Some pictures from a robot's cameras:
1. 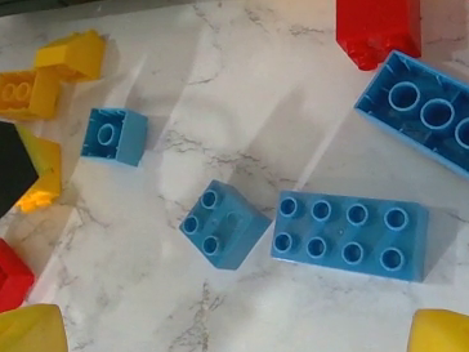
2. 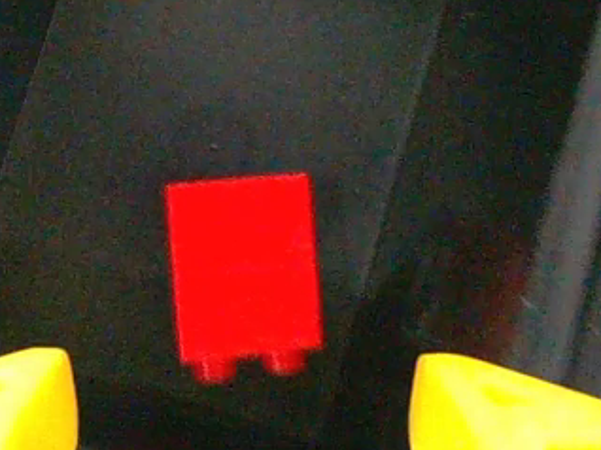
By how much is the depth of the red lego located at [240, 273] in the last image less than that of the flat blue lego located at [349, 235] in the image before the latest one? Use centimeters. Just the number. 5.5
